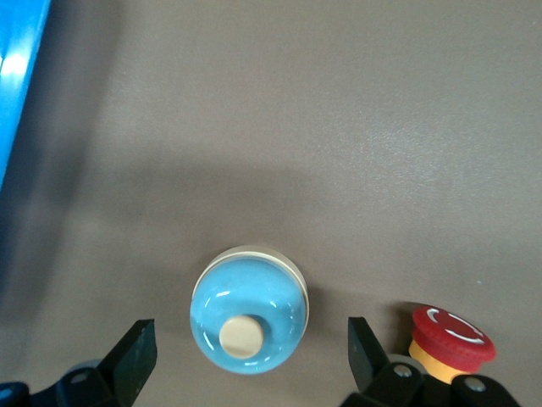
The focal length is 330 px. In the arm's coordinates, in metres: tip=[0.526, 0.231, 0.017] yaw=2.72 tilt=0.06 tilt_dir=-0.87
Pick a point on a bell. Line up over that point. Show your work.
Bell: pixel (249, 315)
Where the gripper would land: (251, 324)
Offset right in the picture ≈ 0.000 m
Offset up in the picture ≈ 0.011 m
Picture right, in the arm's axes = (cos(yaw), sin(yaw)) = (cos(2.72), sin(2.72)) = (-0.912, 0.409)
Picture up, in the arm's axes = (-sin(yaw), cos(yaw)) = (-0.409, -0.912)
Move = offset right · picture right + offset up · picture up = 0.000 · (-0.912, 0.409) + 0.011 · (-0.409, -0.912) = (-0.004, -0.010) m
Goal = tip + move = (0.526, 0.231) + (-0.004, -0.010) = (0.522, 0.221) m
Length of the move = √((-0.004)² + (-0.010)²) = 0.011 m
Lined up before moving (within 0.02 m)? 0.011 < 0.02, so yes
